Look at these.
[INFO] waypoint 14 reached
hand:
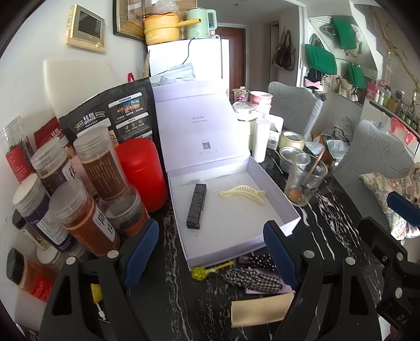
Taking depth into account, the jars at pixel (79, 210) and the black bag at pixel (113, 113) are 0.253 m apart.
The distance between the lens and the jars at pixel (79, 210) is 0.136 m.
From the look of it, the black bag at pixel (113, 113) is 0.297 m from the camera.
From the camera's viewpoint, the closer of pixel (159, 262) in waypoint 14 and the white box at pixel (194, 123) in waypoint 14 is pixel (159, 262) in waypoint 14.
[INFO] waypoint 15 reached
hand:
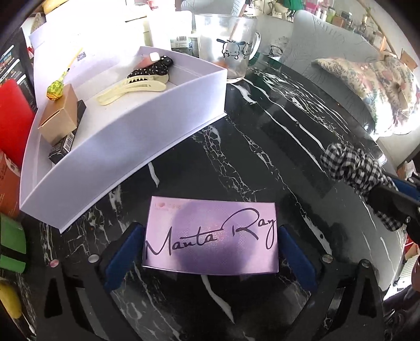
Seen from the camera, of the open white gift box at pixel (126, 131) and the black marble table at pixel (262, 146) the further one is the black marble table.
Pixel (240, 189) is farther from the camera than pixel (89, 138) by 0.047 m.
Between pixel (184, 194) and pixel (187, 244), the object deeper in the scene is pixel (184, 194).
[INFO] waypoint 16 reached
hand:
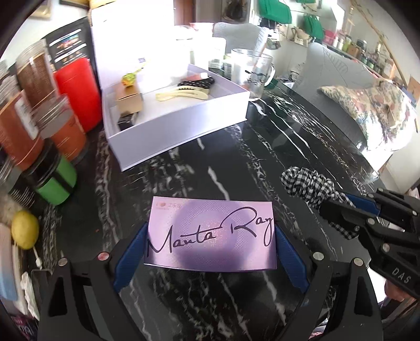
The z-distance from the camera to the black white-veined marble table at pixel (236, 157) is 0.221 m.
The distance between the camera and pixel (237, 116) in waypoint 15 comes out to 0.175 m.
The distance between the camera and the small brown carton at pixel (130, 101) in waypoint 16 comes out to 0.225 m.
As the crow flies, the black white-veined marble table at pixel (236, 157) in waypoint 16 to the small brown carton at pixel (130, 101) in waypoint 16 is 0.197 m.
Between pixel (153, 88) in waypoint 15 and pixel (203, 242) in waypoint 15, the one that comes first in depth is pixel (203, 242) in waypoint 15.
